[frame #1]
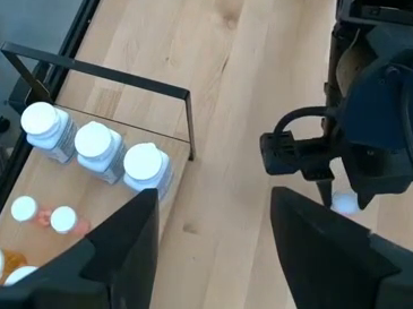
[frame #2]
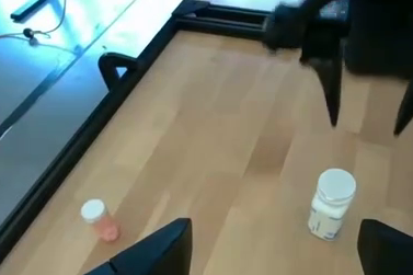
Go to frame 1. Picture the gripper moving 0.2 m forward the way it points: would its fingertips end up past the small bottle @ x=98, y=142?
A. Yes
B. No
B
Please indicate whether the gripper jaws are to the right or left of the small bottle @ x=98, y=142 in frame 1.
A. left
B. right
B
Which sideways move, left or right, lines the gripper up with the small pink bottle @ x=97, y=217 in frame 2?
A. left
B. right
A
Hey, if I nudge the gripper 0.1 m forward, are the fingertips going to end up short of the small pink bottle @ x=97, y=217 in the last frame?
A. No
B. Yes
B
